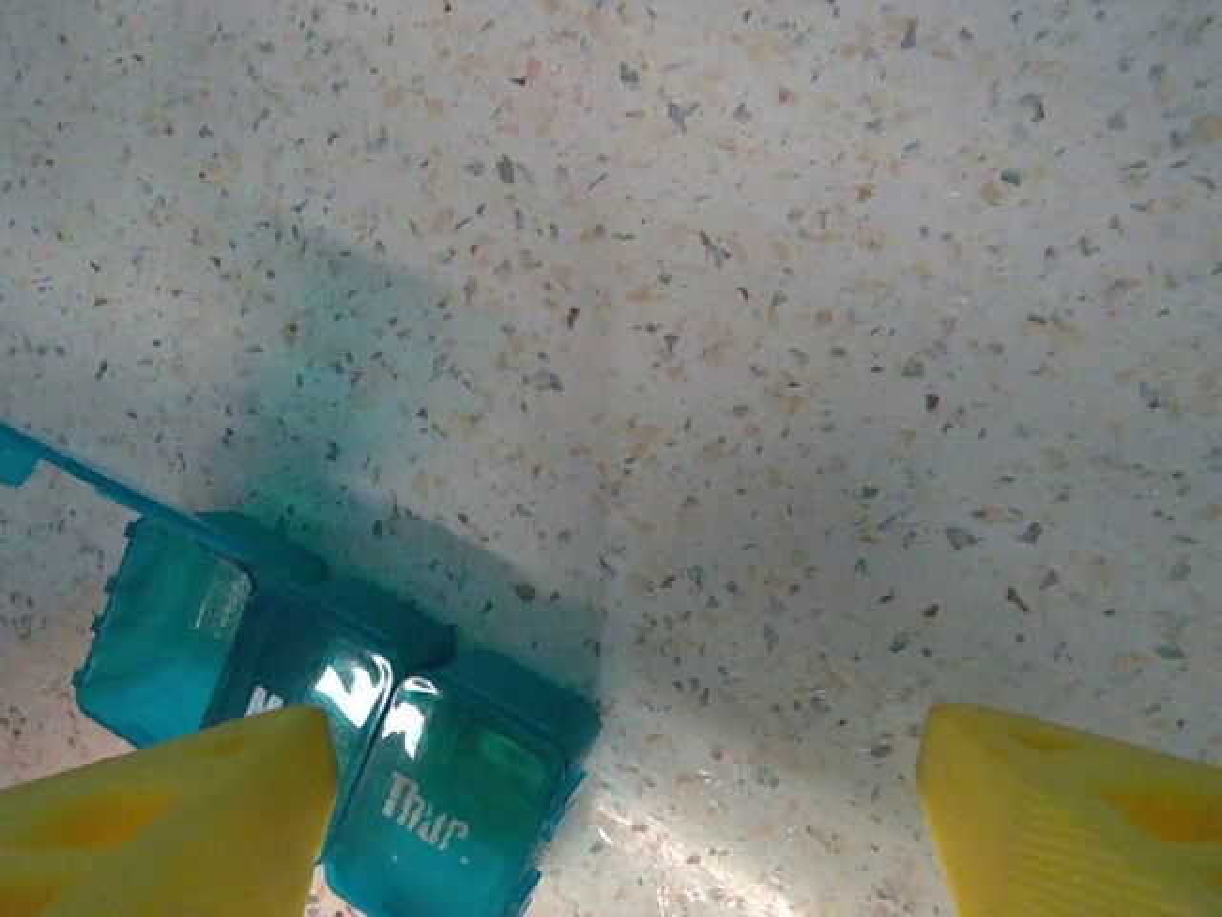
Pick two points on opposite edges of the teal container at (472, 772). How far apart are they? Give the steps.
Real size ≈ 3.0 cm
Edges: (368, 756), (550, 836)
Size in the image = sqrt((550 - 368)^2 + (836 - 756)^2) = 199 px
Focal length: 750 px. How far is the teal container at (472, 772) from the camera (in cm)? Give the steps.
Distance = focal length * real size / size in the image = 750 * 3.0 / 199 = 11.3 cm
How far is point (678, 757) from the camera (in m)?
0.12
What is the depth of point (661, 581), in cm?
12.4
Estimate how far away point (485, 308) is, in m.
0.13
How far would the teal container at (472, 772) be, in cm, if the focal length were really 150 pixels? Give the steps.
Distance = focal length * real size / size in the image = 150 * 3.0 / 199 = 2.3 cm
